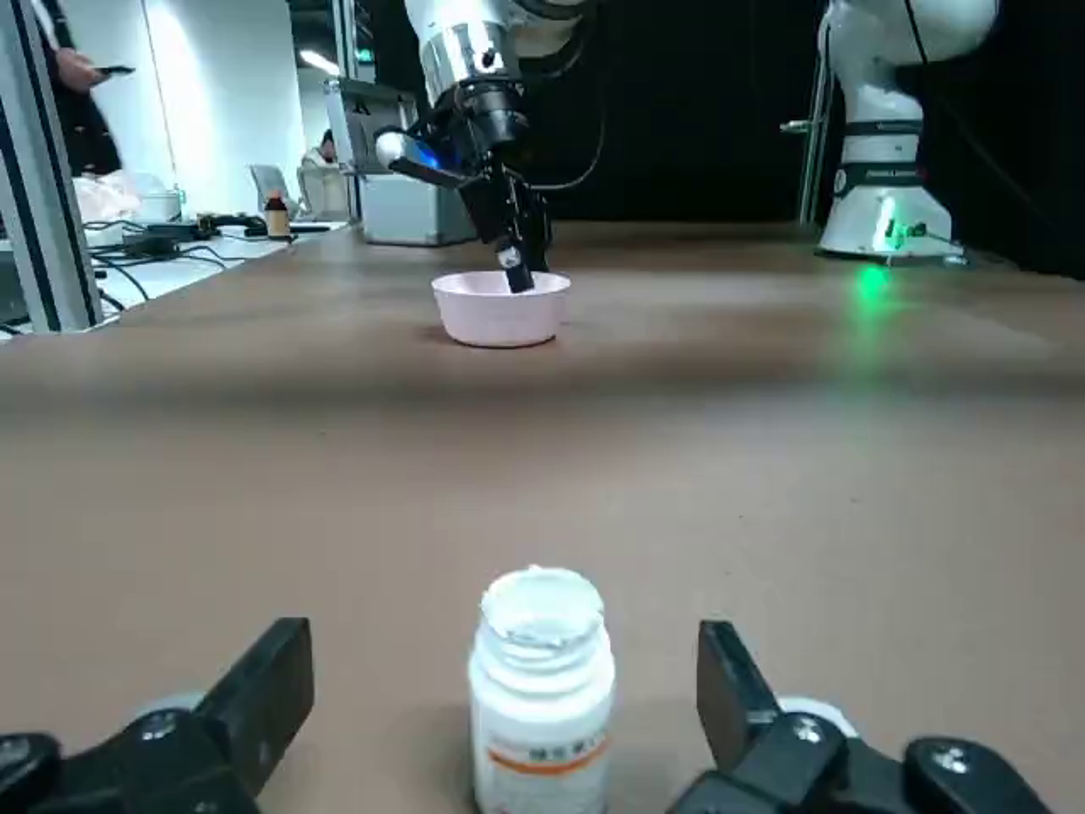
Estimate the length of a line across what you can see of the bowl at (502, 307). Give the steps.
Real span ≈ 10.5 cm
Edge pixels: (438, 309), (563, 309)
Span in the image = 563 - 438 = 125 px
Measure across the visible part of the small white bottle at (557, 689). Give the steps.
Real span ≈ 3.2 cm
Edge pixels: (470, 689), (614, 689)
Span in the image = 614 - 470 = 144 px
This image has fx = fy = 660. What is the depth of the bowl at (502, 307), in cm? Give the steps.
Distance = focal length · real span / span in the image = 660 · 10.5 / 125 = 55.4 cm
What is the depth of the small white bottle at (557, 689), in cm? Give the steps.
Distance = focal length · real span / span in the image = 660 · 3.2 / 144 = 14.7 cm
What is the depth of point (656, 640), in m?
0.214
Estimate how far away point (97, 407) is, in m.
0.410
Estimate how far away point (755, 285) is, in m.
0.820
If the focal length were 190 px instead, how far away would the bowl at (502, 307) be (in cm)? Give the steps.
Distance = focal length · real span / span in the image = 190 · 10.5 / 125 = 16.0 cm
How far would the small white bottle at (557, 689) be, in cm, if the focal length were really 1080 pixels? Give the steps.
Distance = focal length · real span / span in the image = 1080 · 3.2 / 144 = 24.0 cm
